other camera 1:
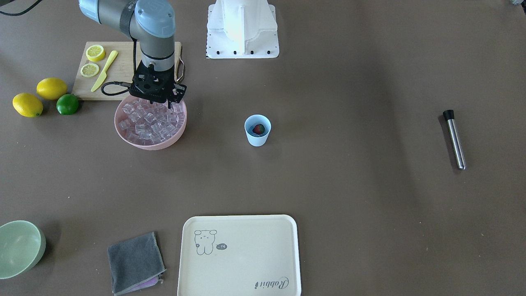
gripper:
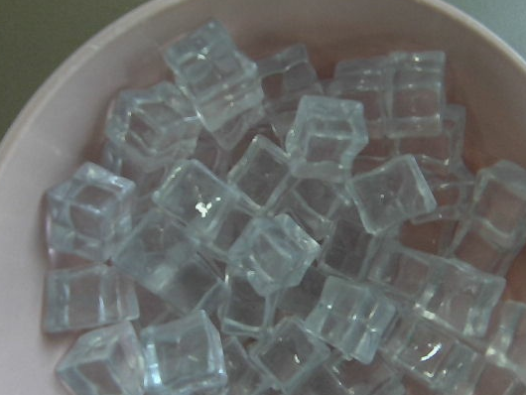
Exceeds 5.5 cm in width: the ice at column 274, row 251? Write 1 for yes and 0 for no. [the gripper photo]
0
